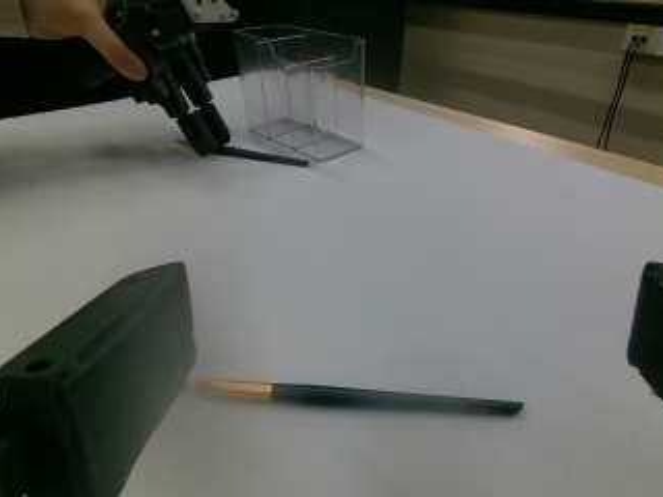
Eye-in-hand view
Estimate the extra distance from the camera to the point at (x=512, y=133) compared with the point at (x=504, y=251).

21.3 cm.

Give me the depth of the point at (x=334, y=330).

23.8 cm.

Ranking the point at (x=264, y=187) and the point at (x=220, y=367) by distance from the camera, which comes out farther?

The point at (x=264, y=187).

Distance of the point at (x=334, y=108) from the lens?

40.5 cm.

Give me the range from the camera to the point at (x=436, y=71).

158.6 cm.

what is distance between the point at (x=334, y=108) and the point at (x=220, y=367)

26.5 cm.

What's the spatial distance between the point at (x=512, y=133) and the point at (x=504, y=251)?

27.0 cm.

